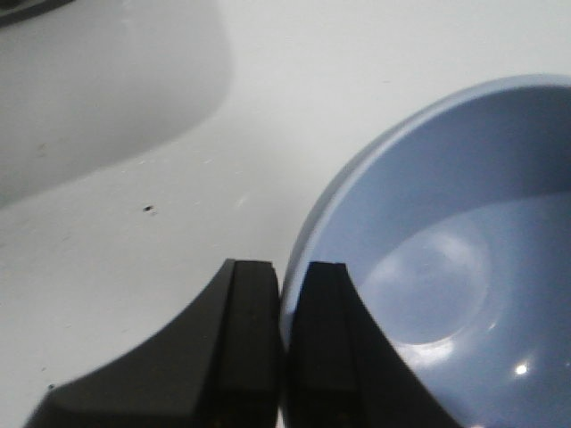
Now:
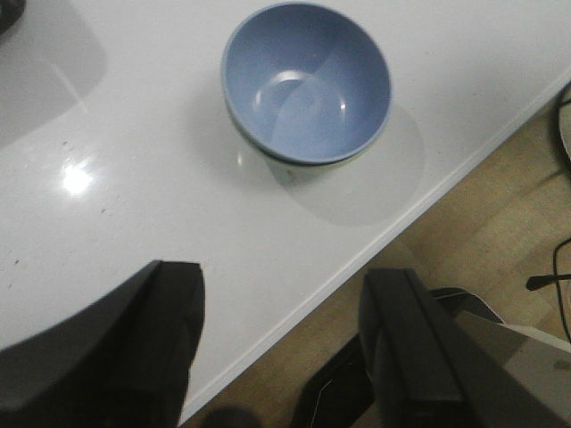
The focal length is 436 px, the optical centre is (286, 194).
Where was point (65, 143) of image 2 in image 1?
[143, 213]
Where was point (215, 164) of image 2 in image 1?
hidden
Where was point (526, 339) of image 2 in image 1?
hidden
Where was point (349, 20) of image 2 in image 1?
out of view
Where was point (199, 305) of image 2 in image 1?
on the gripper
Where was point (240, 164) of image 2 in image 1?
hidden
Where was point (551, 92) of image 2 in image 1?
out of view
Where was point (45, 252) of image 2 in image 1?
hidden
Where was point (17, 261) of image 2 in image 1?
[55, 380]
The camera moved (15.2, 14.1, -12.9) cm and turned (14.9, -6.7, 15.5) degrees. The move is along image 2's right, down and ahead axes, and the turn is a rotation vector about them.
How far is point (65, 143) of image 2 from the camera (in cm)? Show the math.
In image 1: (143, 213)
Lens distortion: small
Without the rotation = (143, 213) rotated by (-14.9, 6.7, -15.5) degrees = (217, 359)
Shift in y = 359 - 143 = 216 px
Pixels from centre = 359 - 194 = 165 px
Depth = (focal length * move down - pixels from centre * move ahead) / shift = (436 * 14.1 - 165 * (-12.9)) / 216 = (6147.6 - (-2128.5)) / 216 = 8276.1 / 216 = 38.3 cm
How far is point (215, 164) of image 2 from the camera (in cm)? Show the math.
In image 1: hidden, so can't triangulate
Depth by eye ≈ 38.1 cm
